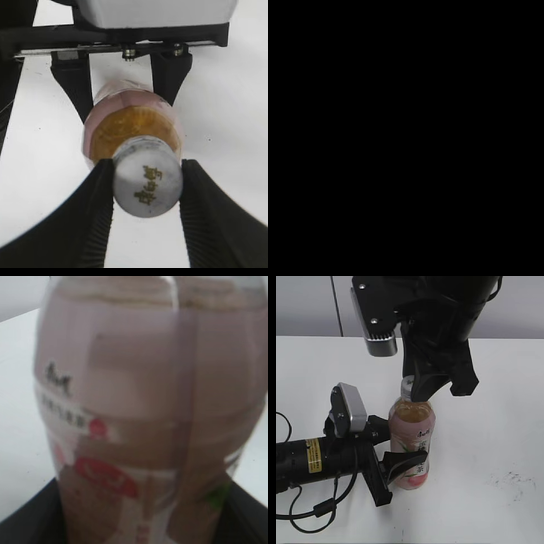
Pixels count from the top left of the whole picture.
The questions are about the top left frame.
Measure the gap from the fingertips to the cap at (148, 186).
Roughly 1.6 cm
